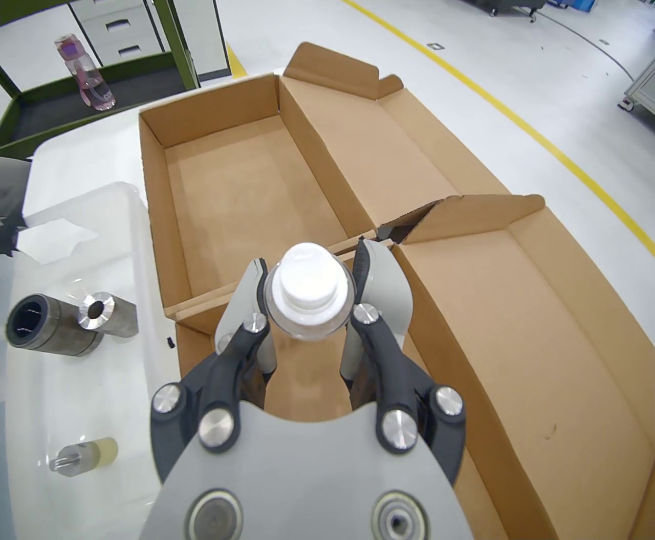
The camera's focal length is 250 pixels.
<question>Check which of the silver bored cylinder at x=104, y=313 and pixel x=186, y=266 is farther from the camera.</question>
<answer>pixel x=186, y=266</answer>
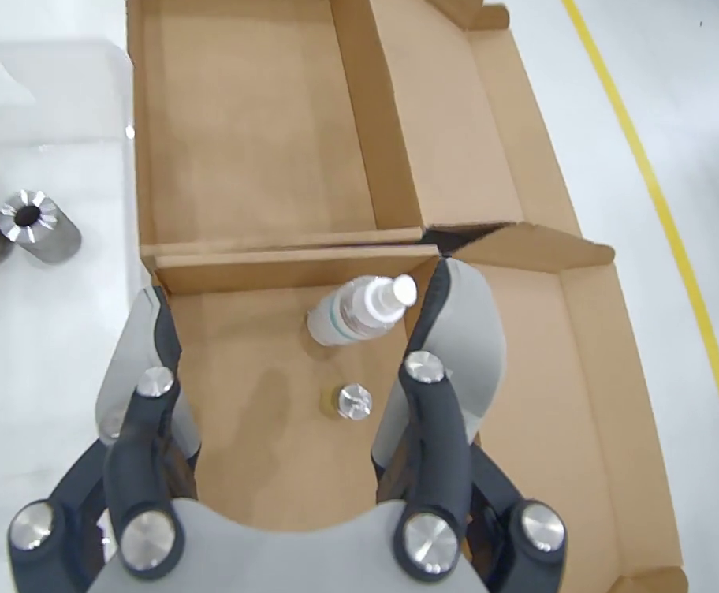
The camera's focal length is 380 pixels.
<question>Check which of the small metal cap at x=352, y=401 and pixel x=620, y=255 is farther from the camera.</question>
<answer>pixel x=620, y=255</answer>
